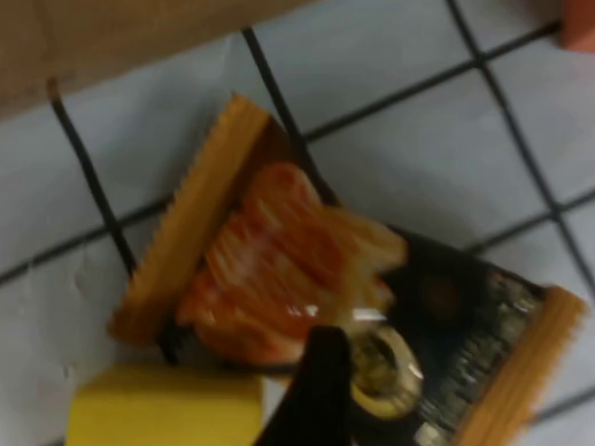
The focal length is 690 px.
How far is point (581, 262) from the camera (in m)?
0.174
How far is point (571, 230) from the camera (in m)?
0.175
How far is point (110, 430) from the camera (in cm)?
13.4
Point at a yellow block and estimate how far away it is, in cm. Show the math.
Pixel: (140, 420)
Edge pixels: (70, 419), (261, 419)
Apparent span = 261 - 70 = 191 px
True span ≈ 3.7 cm
Distance = focal length × true span / apparent span = 690 × 3.7 / 191 = 13.4 cm
